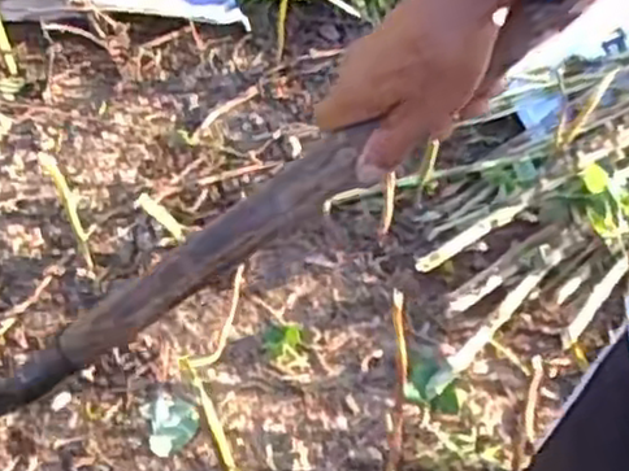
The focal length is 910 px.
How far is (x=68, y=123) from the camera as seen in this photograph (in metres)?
1.456

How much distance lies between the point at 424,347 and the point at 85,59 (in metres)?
0.757

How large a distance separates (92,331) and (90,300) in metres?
0.696

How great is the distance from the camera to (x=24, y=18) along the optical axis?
1.515 meters

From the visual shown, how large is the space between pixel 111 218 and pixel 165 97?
272 mm

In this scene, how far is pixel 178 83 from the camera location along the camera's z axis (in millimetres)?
1537

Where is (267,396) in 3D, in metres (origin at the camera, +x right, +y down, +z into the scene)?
(-0.065, 0.209, 1.204)

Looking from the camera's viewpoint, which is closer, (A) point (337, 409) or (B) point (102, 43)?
(A) point (337, 409)

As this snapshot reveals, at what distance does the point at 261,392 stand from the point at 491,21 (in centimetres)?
82.9

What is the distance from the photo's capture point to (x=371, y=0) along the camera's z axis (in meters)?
1.614

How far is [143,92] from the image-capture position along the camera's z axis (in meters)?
1.519

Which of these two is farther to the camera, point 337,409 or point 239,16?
point 239,16

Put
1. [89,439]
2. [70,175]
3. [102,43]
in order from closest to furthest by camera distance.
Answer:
1. [89,439]
2. [70,175]
3. [102,43]

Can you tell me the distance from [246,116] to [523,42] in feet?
3.465

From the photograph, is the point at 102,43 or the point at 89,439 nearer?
the point at 89,439

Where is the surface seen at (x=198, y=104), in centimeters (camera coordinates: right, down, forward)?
(-19.8, -22.3, 151.4)

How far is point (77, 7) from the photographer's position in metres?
1.516

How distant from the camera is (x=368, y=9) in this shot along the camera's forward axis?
1611 millimetres

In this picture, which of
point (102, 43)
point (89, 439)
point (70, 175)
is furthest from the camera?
point (102, 43)

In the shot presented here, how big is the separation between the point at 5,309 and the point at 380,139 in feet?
2.879

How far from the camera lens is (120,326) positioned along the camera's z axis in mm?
581

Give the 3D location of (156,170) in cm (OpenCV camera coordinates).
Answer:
(-25.5, -10.5, 143.5)

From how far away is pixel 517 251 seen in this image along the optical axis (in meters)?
1.370
